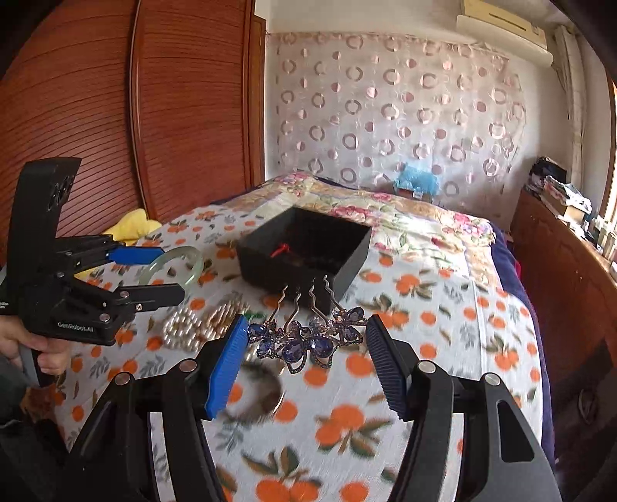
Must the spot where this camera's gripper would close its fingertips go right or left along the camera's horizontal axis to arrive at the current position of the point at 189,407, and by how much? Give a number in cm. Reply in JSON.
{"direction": "left", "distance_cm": 3.4}

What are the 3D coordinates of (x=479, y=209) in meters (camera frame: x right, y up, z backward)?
(1.494, 0.445, -1.633)

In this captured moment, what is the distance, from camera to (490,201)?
60.92 inches

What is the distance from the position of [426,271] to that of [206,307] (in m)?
0.305

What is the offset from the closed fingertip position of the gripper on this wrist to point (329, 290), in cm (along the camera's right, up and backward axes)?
(2.0, 0.8, -10.0)

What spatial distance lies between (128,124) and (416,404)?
1.082m

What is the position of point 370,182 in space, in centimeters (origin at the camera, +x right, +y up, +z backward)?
(58.0, 71.1, -202.8)

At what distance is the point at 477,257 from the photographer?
87.4cm

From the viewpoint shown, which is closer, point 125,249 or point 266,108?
point 125,249

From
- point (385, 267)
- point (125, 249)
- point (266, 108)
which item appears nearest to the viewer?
point (125, 249)

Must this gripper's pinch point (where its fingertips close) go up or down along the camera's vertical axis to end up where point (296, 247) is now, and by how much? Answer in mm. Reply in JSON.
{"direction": "up", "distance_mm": 56}

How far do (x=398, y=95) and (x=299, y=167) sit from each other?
1.184 m

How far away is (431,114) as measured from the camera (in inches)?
58.10

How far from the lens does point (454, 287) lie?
292 mm

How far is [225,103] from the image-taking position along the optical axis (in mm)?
1012

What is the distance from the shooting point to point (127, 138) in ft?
2.090

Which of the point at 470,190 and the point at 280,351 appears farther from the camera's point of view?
the point at 470,190

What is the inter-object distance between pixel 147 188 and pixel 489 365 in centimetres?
112.8

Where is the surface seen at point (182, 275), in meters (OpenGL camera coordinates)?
(-0.180, -0.022, -0.310)

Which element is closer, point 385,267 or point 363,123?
point 385,267

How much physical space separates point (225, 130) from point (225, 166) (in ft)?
0.675

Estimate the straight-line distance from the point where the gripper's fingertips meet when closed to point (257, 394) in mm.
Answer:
105

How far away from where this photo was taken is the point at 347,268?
257 mm

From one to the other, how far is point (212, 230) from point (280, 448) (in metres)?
0.375

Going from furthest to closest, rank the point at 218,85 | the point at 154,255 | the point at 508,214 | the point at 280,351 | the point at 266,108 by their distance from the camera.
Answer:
the point at 266,108 → the point at 508,214 → the point at 218,85 → the point at 154,255 → the point at 280,351

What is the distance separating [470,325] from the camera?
0.236 meters

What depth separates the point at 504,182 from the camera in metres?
1.407
